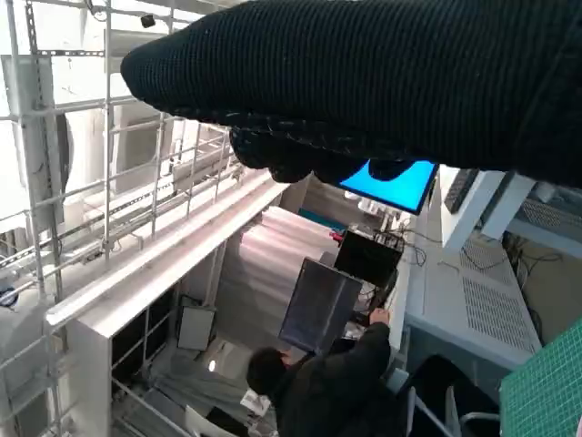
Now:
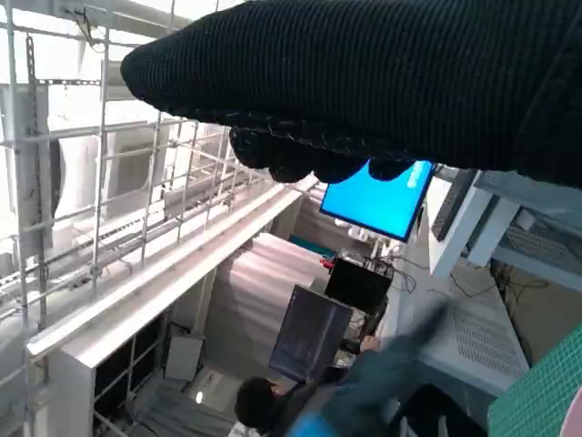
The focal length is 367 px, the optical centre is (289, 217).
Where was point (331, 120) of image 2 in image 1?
on the gripper
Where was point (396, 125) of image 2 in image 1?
on the gripper
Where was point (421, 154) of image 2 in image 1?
on the gripper
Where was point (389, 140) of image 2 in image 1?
on the gripper
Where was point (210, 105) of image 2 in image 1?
on the gripper
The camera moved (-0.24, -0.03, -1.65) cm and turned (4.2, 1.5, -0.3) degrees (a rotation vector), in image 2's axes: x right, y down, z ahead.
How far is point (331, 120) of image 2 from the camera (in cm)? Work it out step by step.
Match in image 1: it moves with the camera, so can't triangulate
Depth ≈ 6.4 cm
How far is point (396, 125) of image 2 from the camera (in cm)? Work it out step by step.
Match in image 1: it moves with the camera, so can't triangulate
Depth ≈ 6.0 cm
